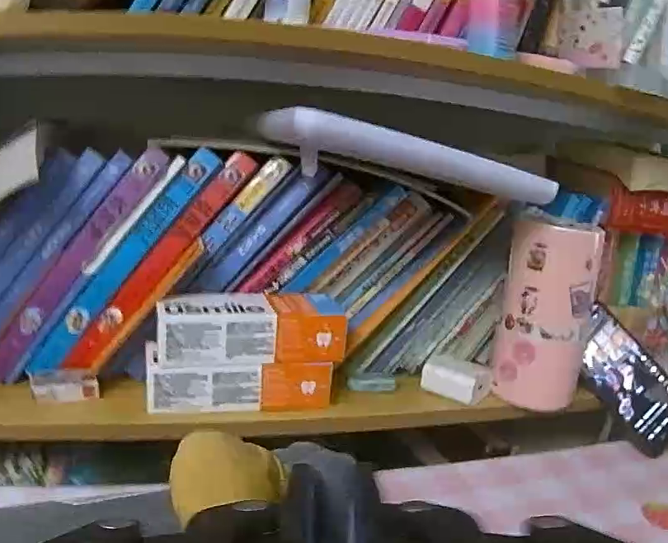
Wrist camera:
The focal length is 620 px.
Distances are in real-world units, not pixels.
How far apart, point to point, are the point at (14,441) and the point at (0,313)? Tell me briefly. Roughly 0.110 m in a straight line.
Please estimate how far the point at (587,143) lies from the point at (1,63). Tell me briefly. approx 0.604 m
Is the point at (1,63) less than 1 m away from where the picture was taken? Yes or no? yes
what is distance of the point at (14,441) to the camera
Answer in a sentence. It's about 0.460 m away.
Which sits closer to the camera, the point at (363,172) or the point at (587,143), in this frame? Tell me briefly. The point at (363,172), by the look of it.
From the point at (273,255), how far is the point at (522,462)? Tell me briefly. Roughly 0.282 m.
What is the depth value of the point at (0,313)? Tell me briefly. 0.453 m, roughly.
